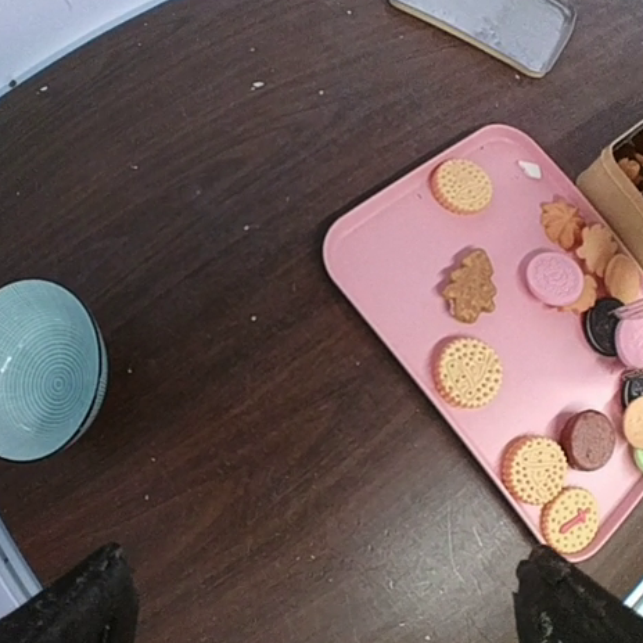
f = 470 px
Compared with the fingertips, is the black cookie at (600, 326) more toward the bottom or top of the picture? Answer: Top
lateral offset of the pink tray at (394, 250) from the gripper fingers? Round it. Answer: Right: 0.05 m
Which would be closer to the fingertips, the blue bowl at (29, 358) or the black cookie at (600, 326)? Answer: The blue bowl
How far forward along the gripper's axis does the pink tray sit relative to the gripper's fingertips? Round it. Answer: 0.26 m
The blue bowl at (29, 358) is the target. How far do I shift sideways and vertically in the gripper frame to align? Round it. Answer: Left: 0.20 m, down: 0.04 m
